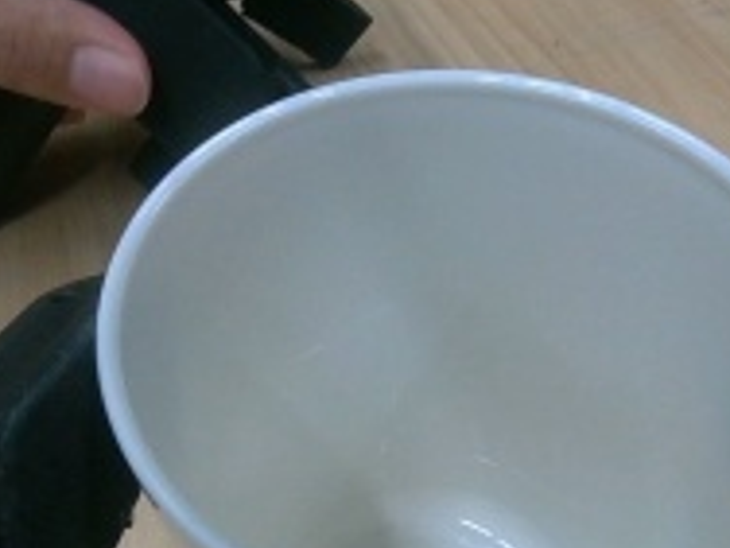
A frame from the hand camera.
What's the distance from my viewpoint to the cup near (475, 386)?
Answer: 135 millimeters
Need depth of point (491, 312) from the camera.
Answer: 123 millimeters
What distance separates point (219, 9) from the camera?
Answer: 192 millimeters
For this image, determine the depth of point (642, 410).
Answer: 108 millimeters
